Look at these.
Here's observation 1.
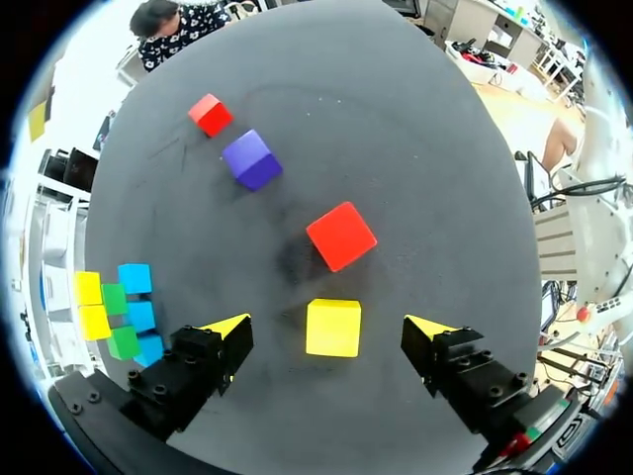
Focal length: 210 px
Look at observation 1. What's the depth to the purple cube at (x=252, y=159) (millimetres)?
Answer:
126
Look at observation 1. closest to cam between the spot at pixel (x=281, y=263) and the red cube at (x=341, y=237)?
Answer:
red cube at (x=341, y=237)
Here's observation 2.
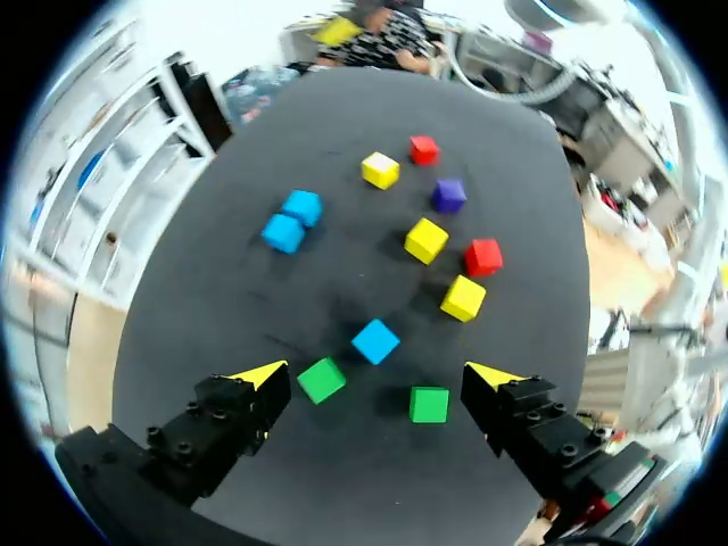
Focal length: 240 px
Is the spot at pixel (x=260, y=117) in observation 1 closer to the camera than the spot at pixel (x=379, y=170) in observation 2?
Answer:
Yes.
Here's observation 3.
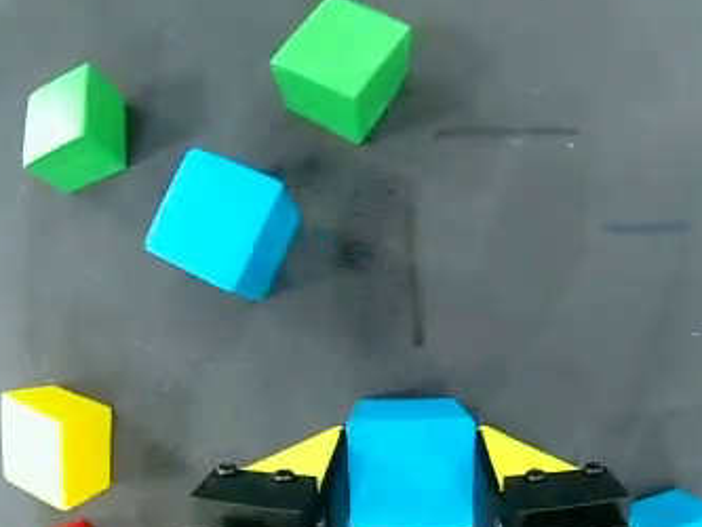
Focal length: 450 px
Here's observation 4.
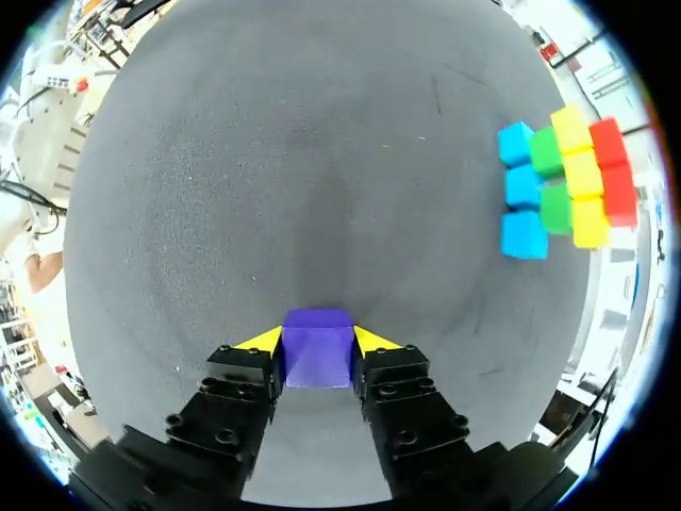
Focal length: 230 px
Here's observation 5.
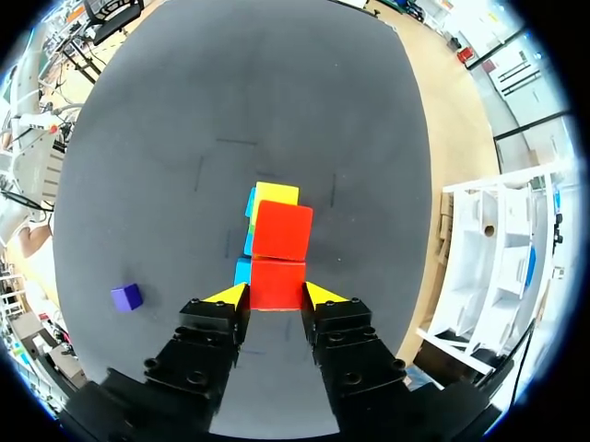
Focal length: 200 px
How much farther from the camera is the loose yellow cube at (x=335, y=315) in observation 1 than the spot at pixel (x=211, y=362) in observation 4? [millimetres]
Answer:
46
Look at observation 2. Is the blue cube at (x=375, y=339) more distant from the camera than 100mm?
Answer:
Yes.
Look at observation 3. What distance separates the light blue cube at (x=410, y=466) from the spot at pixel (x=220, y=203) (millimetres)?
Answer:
76
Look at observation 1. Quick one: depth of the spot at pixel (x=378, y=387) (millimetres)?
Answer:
128
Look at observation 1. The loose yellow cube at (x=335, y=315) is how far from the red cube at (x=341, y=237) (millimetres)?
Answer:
43
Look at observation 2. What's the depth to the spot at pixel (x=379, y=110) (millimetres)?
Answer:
374
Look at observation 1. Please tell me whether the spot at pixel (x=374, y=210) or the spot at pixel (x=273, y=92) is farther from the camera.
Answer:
spot at pixel (x=273, y=92)
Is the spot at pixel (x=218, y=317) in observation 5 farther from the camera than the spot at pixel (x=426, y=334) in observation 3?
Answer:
No.
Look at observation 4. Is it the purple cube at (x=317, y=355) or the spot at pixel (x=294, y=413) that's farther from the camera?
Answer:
spot at pixel (x=294, y=413)
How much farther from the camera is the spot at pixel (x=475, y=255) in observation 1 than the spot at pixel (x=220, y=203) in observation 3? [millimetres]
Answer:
24
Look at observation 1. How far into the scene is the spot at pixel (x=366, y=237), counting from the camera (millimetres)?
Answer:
112
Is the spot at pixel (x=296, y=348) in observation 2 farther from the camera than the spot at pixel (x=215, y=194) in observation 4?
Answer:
Yes.
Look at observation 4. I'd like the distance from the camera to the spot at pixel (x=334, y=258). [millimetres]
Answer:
121
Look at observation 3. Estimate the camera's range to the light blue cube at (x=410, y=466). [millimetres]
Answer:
90
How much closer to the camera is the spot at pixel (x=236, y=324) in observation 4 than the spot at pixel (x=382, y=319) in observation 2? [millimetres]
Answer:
119
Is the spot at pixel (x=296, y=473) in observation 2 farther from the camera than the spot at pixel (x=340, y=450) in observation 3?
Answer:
Yes.
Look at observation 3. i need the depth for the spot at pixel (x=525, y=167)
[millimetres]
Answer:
135
